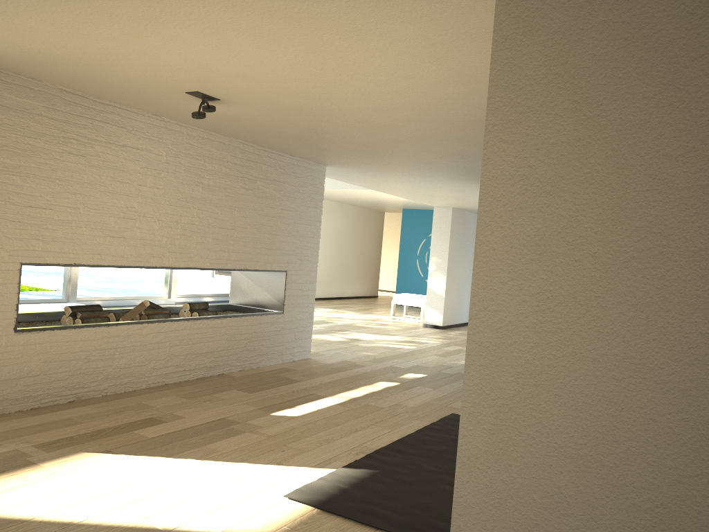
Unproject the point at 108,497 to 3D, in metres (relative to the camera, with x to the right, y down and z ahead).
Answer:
(-1.03, 1.00, 2.57)

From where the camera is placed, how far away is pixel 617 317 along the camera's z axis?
4.71 feet

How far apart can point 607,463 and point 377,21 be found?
1.65 metres

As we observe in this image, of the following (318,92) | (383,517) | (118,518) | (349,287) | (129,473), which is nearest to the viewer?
(118,518)

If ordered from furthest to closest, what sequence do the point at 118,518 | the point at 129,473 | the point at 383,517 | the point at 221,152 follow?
1. the point at 221,152
2. the point at 129,473
3. the point at 383,517
4. the point at 118,518

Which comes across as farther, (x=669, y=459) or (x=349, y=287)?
(x=349, y=287)

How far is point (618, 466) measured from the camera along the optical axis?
1423 millimetres

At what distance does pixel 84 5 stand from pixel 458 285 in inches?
334

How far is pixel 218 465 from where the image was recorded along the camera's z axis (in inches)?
119

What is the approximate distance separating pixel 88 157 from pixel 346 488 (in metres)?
2.60

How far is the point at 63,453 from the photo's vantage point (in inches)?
119

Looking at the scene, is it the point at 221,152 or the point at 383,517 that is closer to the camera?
the point at 383,517

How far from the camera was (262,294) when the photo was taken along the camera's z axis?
233 inches

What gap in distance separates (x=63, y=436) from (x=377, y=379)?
2780 mm

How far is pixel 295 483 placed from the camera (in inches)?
114

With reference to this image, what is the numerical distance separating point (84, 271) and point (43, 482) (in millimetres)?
6525

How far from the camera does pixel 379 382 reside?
532 centimetres

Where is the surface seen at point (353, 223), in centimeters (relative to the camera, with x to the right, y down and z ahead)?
(-2, -82, 1443)

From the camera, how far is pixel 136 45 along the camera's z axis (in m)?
2.77

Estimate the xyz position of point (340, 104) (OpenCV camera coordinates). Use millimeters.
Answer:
(-78, -890, 3555)

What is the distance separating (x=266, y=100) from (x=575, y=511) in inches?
111

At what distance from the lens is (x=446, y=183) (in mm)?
6780
